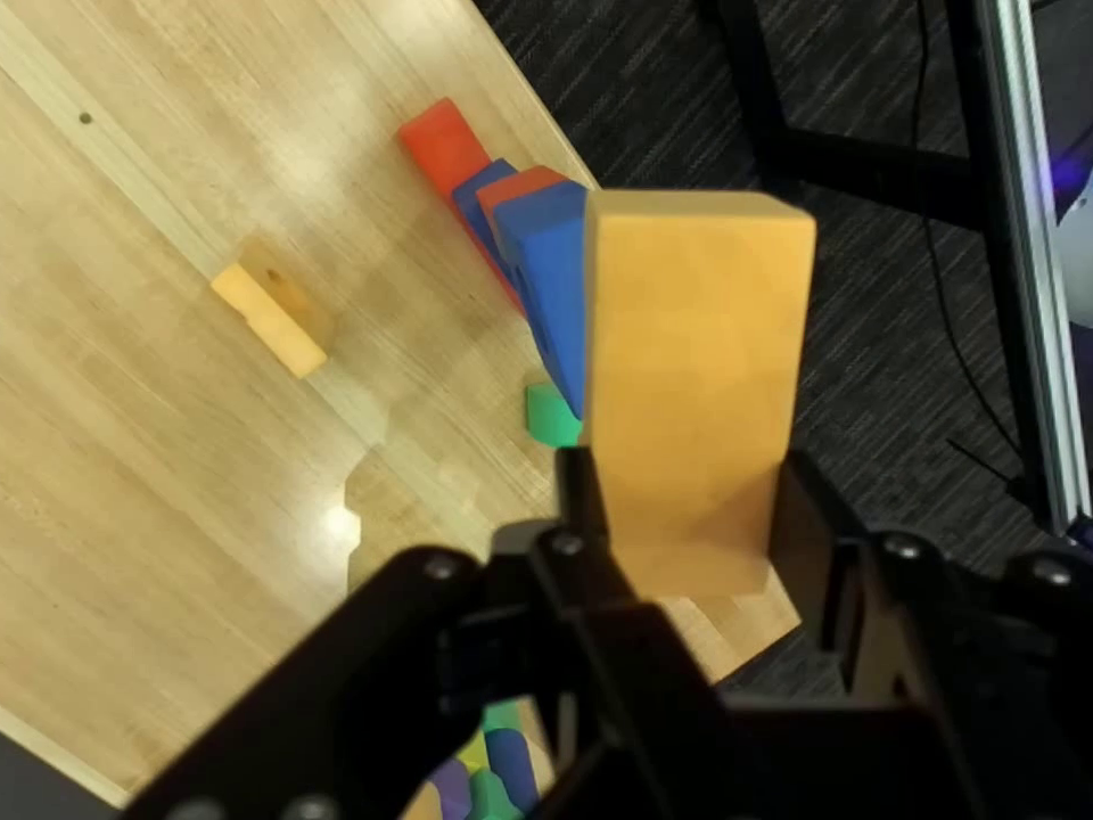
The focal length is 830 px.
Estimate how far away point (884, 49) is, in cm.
154.5
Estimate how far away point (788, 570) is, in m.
0.156
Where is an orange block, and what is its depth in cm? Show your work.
Pixel: (440, 140)
Endpoints: (421, 169), (473, 132)
Apparent size = sqrt((473 - 421)**2 + (169 - 132)**2) = 64 px
Actual size ~ 3.8 cm
Distance = focal length * actual size / apparent size = 830 * 3.8 / 64 = 49.3 cm
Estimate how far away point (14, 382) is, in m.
0.549
